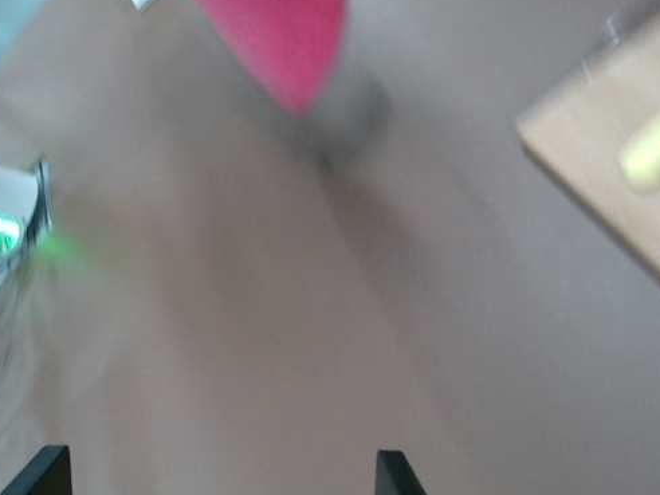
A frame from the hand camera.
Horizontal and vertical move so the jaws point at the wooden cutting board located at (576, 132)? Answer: 24.8 cm right, 13.8 cm up
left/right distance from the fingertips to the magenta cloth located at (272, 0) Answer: 1.9 cm right
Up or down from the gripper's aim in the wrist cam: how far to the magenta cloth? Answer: 20.6 cm up
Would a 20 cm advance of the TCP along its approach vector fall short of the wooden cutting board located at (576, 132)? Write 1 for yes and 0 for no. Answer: 1
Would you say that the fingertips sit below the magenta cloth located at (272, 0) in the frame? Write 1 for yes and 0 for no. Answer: 1
